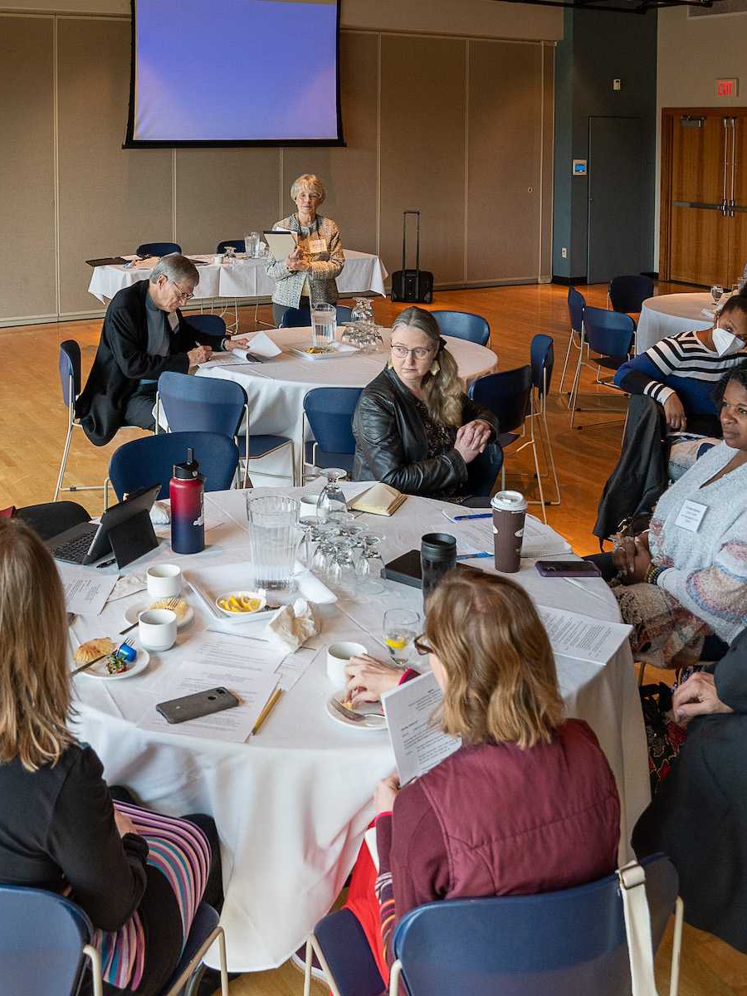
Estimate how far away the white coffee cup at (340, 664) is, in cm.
279.9
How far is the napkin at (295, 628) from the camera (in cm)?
297.3
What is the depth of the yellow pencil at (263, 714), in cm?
266.6
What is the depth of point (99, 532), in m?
3.506
